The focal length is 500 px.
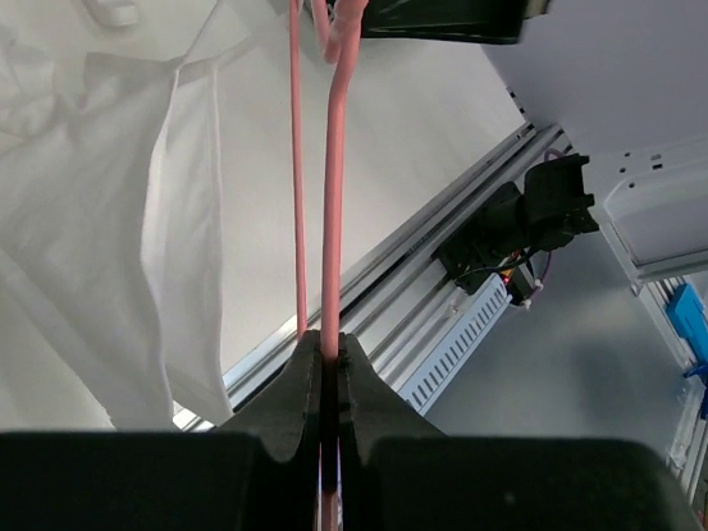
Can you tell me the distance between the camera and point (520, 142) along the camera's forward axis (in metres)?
0.766

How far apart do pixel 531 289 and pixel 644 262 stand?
1.195 feet

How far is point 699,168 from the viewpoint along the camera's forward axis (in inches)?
18.20

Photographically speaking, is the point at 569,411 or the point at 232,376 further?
the point at 569,411

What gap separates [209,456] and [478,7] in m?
0.237

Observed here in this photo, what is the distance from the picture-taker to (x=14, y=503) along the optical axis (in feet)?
0.098

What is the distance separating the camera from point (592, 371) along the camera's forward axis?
0.723 meters

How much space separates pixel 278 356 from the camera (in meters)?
0.441

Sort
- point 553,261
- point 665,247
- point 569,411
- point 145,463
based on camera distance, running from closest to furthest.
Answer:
point 145,463
point 569,411
point 553,261
point 665,247

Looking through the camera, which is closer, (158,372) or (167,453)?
(167,453)

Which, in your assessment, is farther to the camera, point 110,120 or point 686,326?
point 686,326

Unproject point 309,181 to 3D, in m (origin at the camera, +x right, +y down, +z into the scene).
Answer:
(-0.046, -0.085, 0.504)

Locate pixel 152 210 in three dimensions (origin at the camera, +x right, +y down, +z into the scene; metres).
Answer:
(-0.112, -0.031, 0.274)

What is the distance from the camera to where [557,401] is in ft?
2.157

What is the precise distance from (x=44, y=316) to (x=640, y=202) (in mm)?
528

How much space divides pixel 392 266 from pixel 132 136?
0.319m

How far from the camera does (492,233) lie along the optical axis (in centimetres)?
61.2

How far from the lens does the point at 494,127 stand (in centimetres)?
72.8

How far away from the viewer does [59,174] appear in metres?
0.300

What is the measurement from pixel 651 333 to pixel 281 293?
707 mm

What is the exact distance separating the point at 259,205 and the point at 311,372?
380 millimetres

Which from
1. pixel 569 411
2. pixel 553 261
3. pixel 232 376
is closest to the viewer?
pixel 232 376

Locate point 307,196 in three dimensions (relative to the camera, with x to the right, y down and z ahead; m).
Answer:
(-0.046, -0.069, 0.498)
